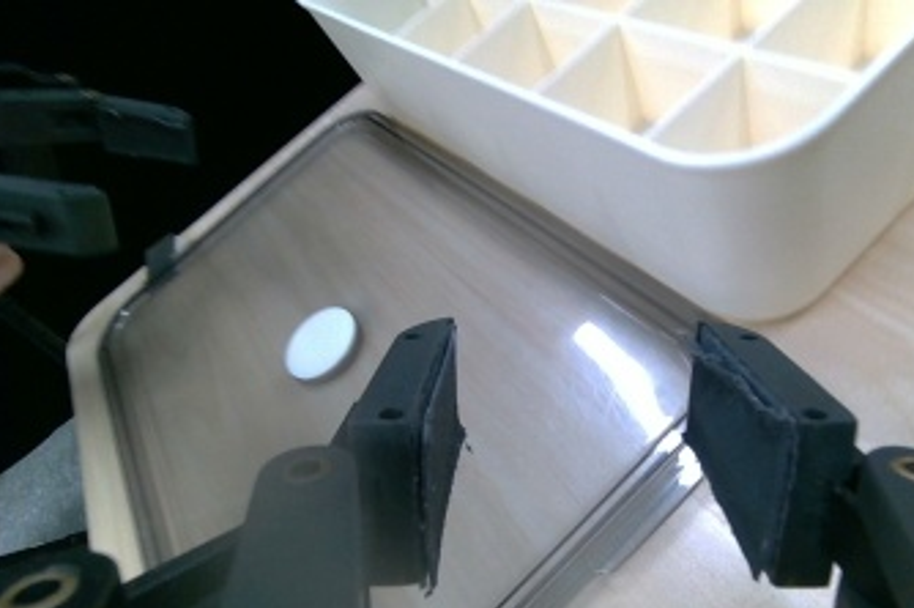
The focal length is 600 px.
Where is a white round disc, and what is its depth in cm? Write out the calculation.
Location: (324, 340)
Edges: (291, 373), (349, 315)
Size in pixels = √((349 - 291)² + (373 - 315)²) = 82 px
True size ≈ 3.5 cm
Distance from the camera = focal length · true size / size in pixels = 600 · 3.5 / 82 = 25.6 cm
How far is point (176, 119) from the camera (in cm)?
27.0
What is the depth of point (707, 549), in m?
0.157
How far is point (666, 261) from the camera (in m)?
0.186
